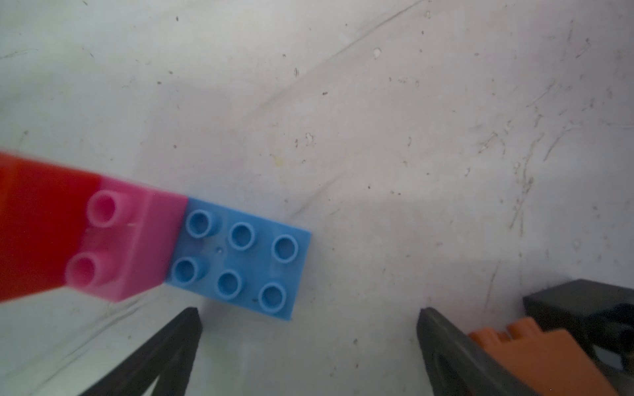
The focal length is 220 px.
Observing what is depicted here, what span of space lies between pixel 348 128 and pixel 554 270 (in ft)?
0.363

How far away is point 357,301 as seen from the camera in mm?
99

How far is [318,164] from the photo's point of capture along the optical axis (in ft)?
0.347

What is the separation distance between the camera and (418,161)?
10.6cm

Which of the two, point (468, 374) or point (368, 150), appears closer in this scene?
point (468, 374)

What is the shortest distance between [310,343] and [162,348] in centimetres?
5.6

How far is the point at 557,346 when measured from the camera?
0.235 feet

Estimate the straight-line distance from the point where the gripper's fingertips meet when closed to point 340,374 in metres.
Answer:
0.025

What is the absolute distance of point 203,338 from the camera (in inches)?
3.85

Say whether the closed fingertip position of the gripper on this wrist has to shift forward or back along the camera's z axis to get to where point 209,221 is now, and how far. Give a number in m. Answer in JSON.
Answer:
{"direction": "back", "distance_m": 0.017}

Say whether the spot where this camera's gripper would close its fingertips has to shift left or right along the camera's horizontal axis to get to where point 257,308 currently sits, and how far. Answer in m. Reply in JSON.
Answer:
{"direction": "left", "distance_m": 0.020}

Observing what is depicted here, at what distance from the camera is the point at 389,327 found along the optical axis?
9.8 cm

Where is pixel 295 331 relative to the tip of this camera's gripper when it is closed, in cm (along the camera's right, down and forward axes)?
(-0.7, 0.6, 0.2)

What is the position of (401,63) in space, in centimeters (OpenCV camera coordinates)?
(4.5, -6.2, 11.1)

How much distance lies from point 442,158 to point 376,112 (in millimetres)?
37

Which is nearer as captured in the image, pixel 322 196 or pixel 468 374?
pixel 468 374

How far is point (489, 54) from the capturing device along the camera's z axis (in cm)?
11.1

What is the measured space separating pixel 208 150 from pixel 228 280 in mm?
59

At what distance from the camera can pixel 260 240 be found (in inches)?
3.24

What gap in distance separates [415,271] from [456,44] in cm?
10.7

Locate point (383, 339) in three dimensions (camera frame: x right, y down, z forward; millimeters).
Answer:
(31, 59, 97)

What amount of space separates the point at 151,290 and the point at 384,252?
106 mm

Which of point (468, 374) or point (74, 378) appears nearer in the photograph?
point (468, 374)

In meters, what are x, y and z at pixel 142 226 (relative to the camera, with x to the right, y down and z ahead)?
(-0.049, 0.008, 0.064)

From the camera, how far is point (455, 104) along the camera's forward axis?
10.9 cm
